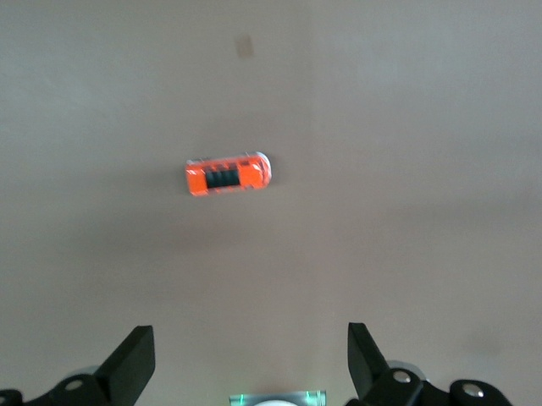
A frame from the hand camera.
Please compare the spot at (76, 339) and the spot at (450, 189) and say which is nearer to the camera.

the spot at (450, 189)

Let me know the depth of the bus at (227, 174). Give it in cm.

~47.6 centimetres

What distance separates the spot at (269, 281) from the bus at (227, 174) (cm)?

~21.9 centimetres

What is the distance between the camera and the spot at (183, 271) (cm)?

~58.0 centimetres

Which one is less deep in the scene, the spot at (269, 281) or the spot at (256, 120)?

the spot at (256, 120)

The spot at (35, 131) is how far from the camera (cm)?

~50.6 centimetres

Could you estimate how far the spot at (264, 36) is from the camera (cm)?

~46.8 centimetres

